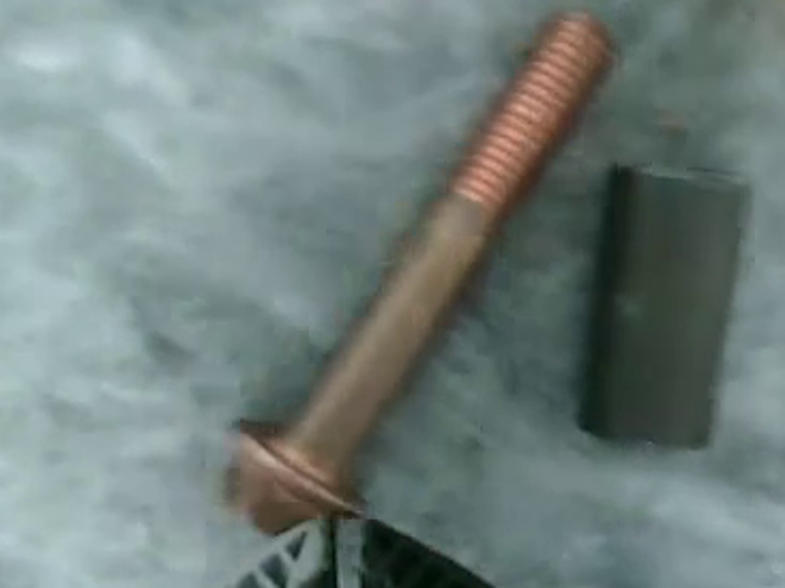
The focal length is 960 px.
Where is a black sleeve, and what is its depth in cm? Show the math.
Pixel: (661, 305)
Edges: (638, 443), (681, 169)
Span in pixels = √((681 - 638)² + (443 - 169)²) = 277 px
Actual span ≈ 3.7 cm
Depth = focal length × actual span / span in pixels = 960 × 3.7 / 277 = 12.8 cm
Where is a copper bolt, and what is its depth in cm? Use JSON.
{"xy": [415, 284], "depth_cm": 12.9}
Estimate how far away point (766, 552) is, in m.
0.147
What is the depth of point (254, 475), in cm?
13.1
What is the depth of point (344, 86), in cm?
13.1
